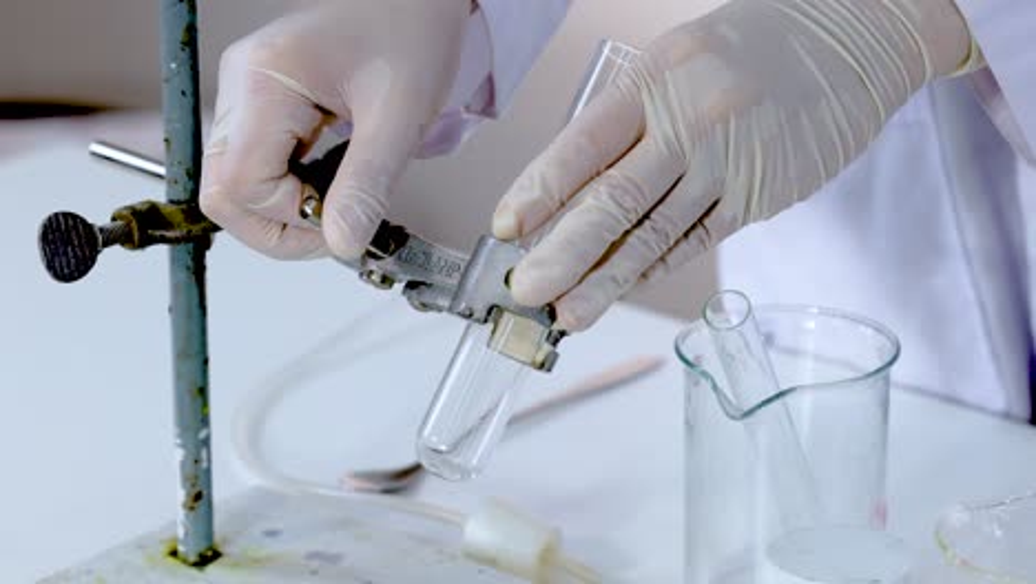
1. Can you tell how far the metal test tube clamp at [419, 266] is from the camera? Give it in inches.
39.6
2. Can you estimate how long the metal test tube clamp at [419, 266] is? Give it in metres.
0.200
